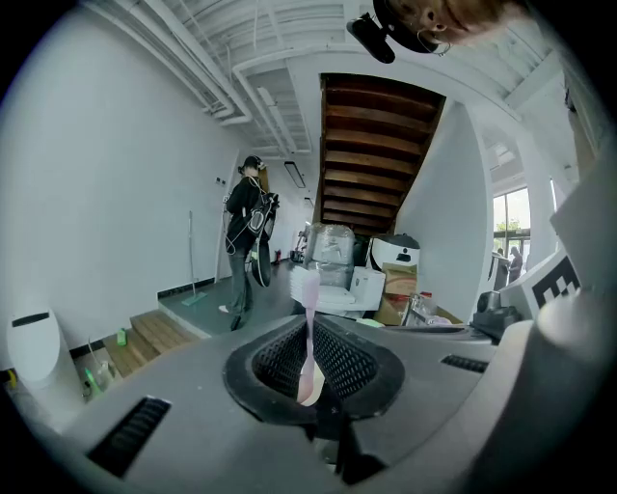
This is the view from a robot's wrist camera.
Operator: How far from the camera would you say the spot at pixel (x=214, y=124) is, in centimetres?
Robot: 142.0 centimetres
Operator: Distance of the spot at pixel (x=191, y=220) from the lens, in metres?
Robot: 1.516 metres
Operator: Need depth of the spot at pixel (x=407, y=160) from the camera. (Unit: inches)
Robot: 63.5 inches
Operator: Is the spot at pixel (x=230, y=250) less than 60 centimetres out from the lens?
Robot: no
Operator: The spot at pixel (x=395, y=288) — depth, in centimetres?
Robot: 119.5 centimetres
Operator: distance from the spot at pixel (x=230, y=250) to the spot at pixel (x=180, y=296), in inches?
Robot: 40.5 inches
